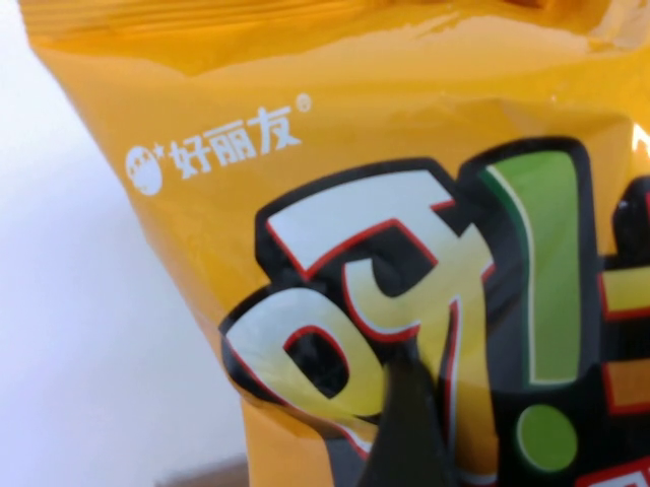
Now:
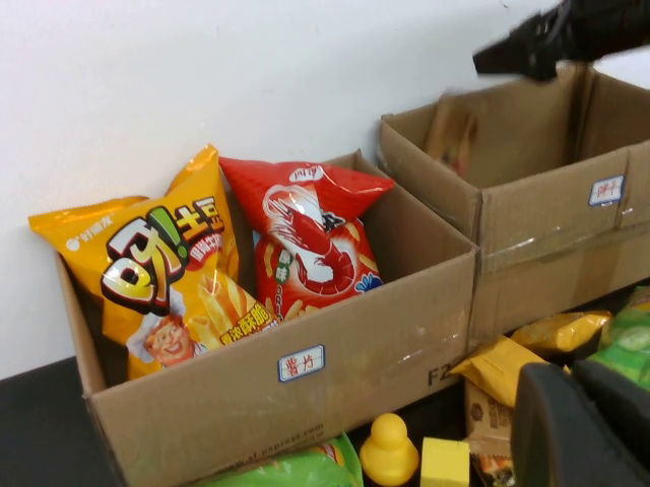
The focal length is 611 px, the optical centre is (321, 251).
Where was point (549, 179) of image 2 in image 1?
out of view
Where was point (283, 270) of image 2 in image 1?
out of view
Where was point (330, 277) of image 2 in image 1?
out of view
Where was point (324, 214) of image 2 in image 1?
out of view
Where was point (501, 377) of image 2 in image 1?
out of view
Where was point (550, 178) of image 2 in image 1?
out of view
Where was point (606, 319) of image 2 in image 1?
out of view
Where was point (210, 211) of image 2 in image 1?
out of view
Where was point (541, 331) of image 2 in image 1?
out of view
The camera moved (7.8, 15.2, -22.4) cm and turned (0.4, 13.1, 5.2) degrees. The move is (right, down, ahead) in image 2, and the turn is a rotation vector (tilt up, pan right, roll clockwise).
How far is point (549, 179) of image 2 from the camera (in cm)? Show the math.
Same point in image 1: out of view, so can't triangulate
Depth by eye ≈ 52.4 cm
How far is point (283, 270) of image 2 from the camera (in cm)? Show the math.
Same point in image 1: out of view, so can't triangulate
Depth by eye ≈ 57.7 cm
